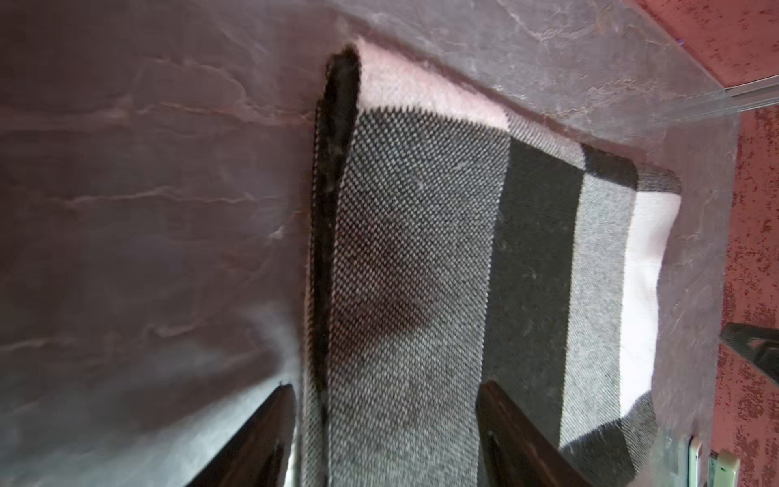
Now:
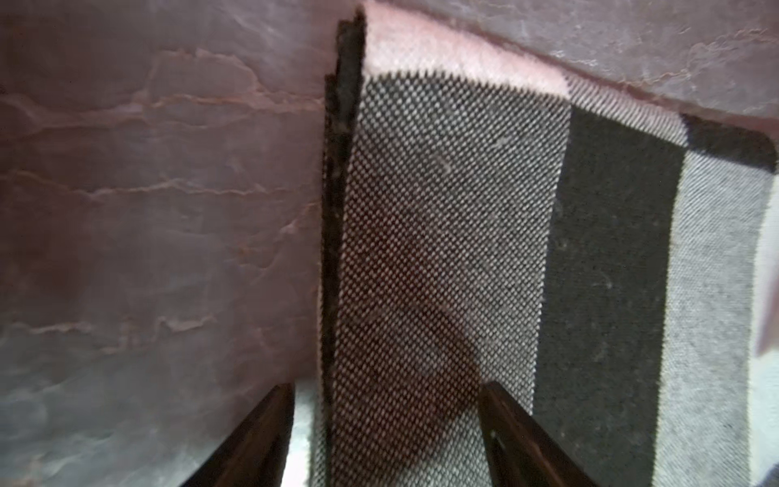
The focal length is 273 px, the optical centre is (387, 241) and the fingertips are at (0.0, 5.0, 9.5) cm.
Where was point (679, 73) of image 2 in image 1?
[580, 109]
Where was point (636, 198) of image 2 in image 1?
[552, 208]
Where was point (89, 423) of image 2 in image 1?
[70, 438]
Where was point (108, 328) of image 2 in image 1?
[90, 340]
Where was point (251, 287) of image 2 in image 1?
[241, 290]
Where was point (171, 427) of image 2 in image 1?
[161, 431]
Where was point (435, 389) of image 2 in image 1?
[408, 368]
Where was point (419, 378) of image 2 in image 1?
[396, 360]
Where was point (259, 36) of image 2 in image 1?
[247, 51]
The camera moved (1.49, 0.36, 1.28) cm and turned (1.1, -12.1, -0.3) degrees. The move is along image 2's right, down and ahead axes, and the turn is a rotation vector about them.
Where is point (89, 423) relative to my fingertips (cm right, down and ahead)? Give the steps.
Match in image 1: (70, 438)
Lens distortion: small
Without the rotation = (70, 438) rotated by (-1.1, 12.1, 0.3) degrees = (177, 408)
Parallax in x = 177 - 89 = 88 px
Pixels from centre = 177 - 387 = -210 px
Depth = (focal length * move right - pixels from centre * move ahead) / parallax = (273 * 1.49 - (-210) * 1.28) / 88 = (406.77 - (-268.8)) / 88 = 675.57 / 88 = 7.7 cm
Right of the camera: about -8.4 cm
Down from the camera: about 4.8 cm
From the fingertips = (right, down, depth) - fingertips = (-8.4, 4.8, 7.7) - (0.0, 5.0, 9.5) = (-8.4, -0.2, -1.8) cm
If I closed now, would that point be between the fingertips? no
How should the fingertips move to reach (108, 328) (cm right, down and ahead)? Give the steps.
Match in image 1: (90, 340)
Lens distortion: small
Without the rotation = (90, 340) rotated by (-1.1, 12.1, 0.3) degrees = (192, 327)
Parallax in x = 192 - 108 = 84 px
Pixels from centre = 192 - 387 = -195 px
Depth = (focal length * move right - pixels from centre * move ahead) / parallax = (273 * 1.49 - (-195) * 1.28) / 84 = (406.77 - (-249.6)) / 84 = 656.37 / 84 = 7.8 cm
Right of the camera = (x - centre x) * depth / focal length = (108 - 387) * 7.8 / 273 = -8.0 cm
Down from the camera = (y - centre y) * depth / focal length = (328 - 241) * 7.8 / 273 = 2.5 cm
From the fingertips = (right, down, depth) - fingertips = (-8.0, 2.5, 7.8) - (0.0, 5.0, 9.5) = (-8.0, -2.5, -1.7) cm
If I closed now, would that point be between the fingertips? no
